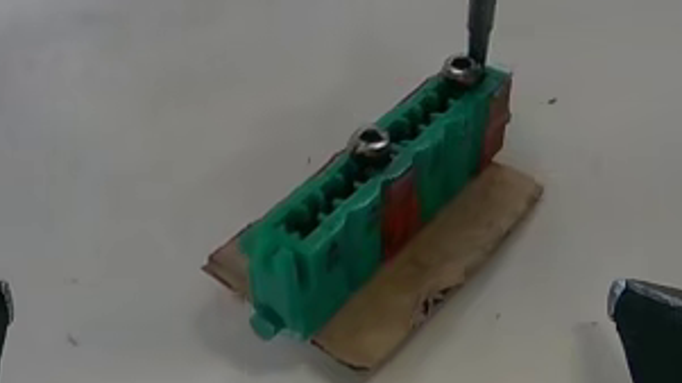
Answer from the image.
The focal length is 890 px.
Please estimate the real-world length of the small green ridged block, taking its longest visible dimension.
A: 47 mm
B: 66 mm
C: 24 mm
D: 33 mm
A
